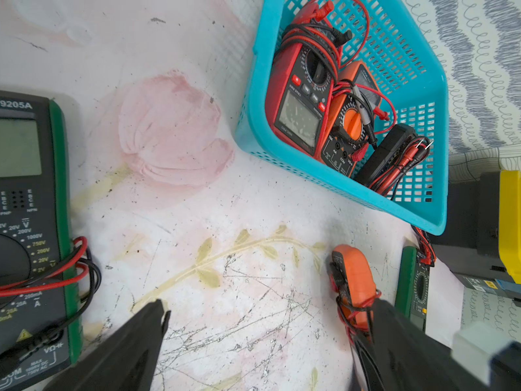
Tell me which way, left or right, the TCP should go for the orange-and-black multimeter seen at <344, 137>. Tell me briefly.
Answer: Right, that's it.
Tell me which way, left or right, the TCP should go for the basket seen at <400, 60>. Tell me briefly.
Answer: Right, that's it.
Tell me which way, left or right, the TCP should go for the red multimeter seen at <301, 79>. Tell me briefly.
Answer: Right, that's it.
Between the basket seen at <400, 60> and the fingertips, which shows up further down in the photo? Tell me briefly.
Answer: In the photo, the fingertips appear further down.
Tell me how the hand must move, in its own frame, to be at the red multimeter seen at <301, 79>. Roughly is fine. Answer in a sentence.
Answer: The gripper should go 4 centimeters right, 8 centimeters up and 21 centimeters forward.
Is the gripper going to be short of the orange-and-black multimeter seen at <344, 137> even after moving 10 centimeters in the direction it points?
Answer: Yes.
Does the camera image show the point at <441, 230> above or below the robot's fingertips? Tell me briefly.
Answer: The point at <441, 230> appears above the robot's fingertips in the camera image.
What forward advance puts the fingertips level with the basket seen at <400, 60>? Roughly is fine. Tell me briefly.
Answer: Roughly 34 centimeters ahead of the tips.
